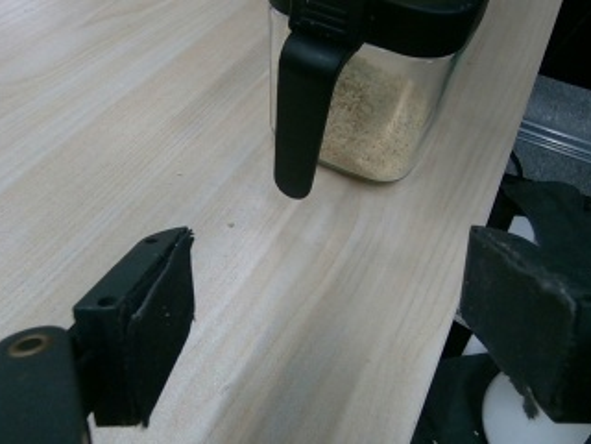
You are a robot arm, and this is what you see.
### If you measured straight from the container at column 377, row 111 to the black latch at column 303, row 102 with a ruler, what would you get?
42 millimeters

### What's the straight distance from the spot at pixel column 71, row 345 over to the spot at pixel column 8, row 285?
115 millimeters

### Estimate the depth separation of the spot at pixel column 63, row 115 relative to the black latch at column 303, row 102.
79 millimeters

